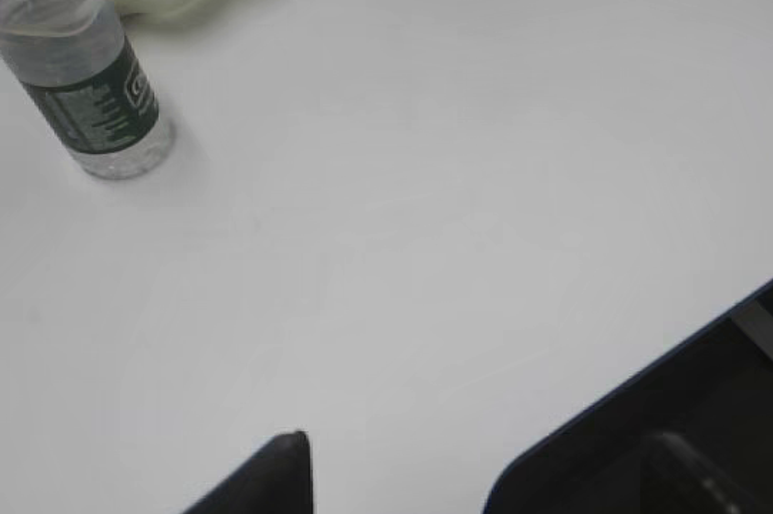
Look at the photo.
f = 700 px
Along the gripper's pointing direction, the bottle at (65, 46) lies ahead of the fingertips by 26.1 centimeters.
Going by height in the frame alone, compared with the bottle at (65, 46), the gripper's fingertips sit lower.
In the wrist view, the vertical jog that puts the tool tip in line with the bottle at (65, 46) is 6.3 centimeters up.
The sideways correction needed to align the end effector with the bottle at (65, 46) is 19.4 centimeters left.
